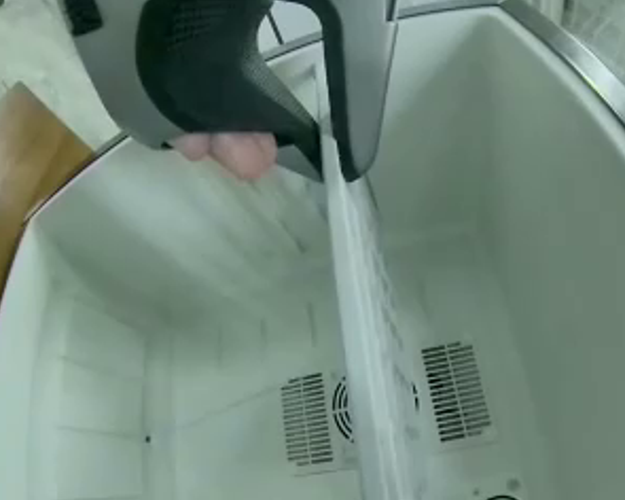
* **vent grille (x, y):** x=441, y=388
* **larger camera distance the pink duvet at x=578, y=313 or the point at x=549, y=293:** Pink duvet not visible.
